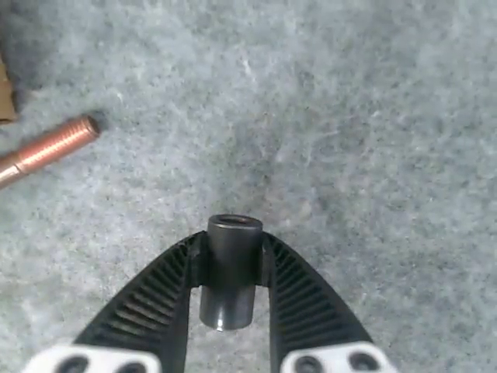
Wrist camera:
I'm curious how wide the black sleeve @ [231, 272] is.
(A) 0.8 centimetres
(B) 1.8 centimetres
B
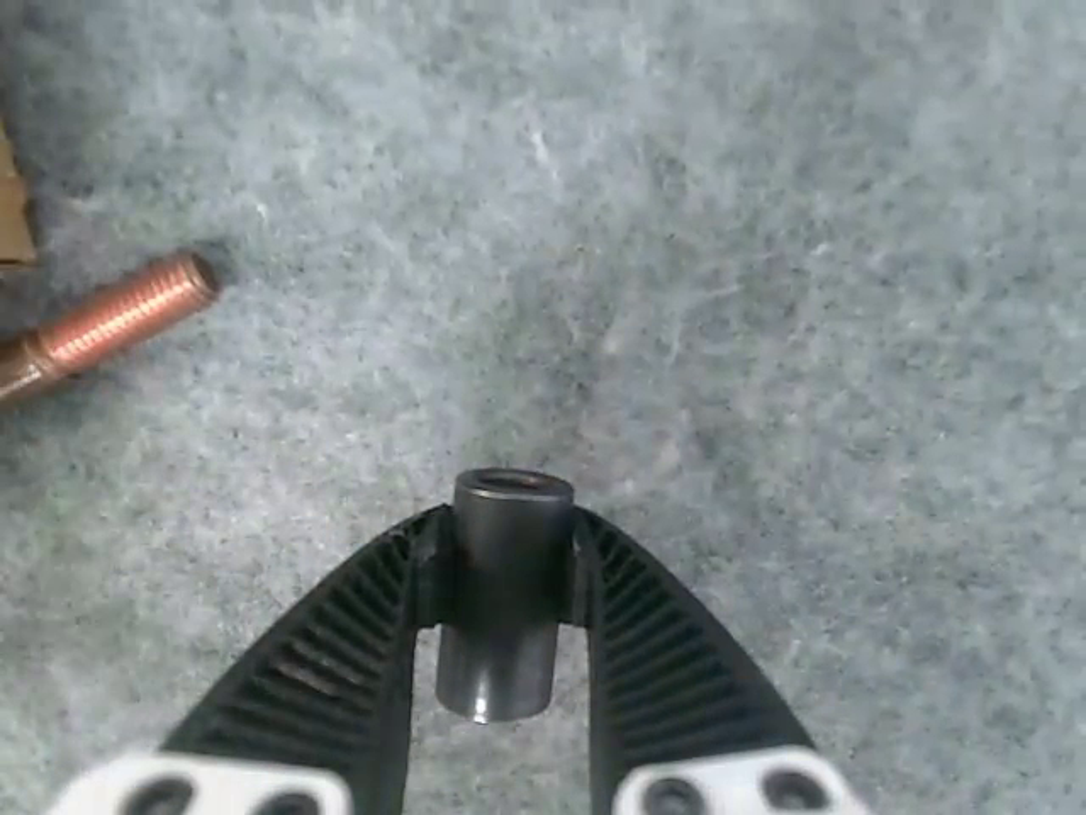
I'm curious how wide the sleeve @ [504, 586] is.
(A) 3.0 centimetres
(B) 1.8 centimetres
B
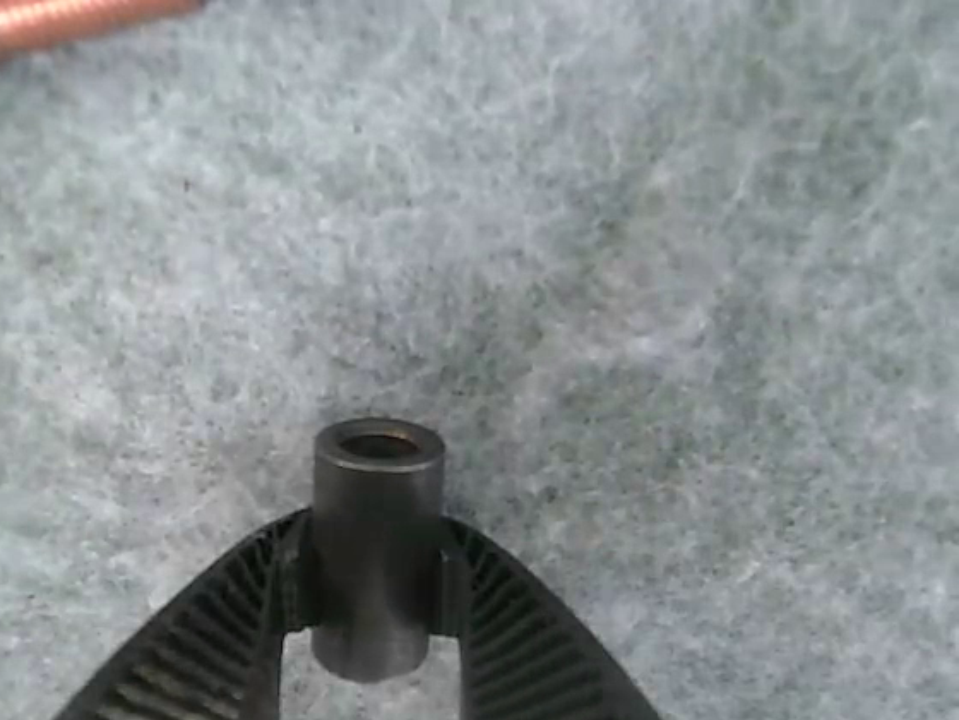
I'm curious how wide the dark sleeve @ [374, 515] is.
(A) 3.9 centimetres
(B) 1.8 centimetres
B
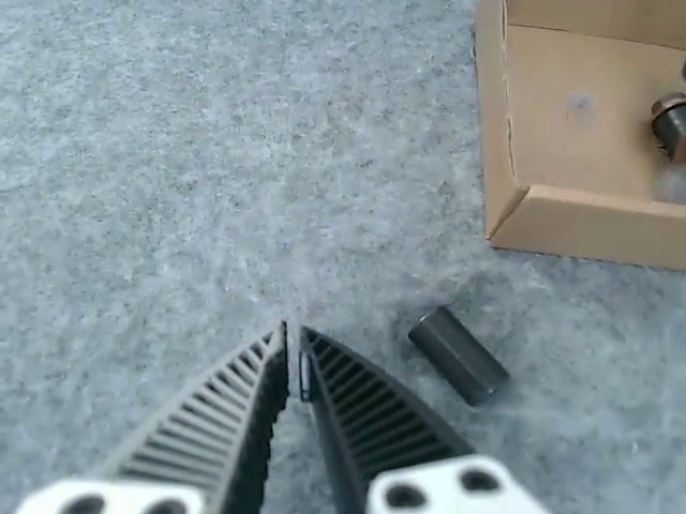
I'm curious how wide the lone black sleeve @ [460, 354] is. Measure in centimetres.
1.7 centimetres
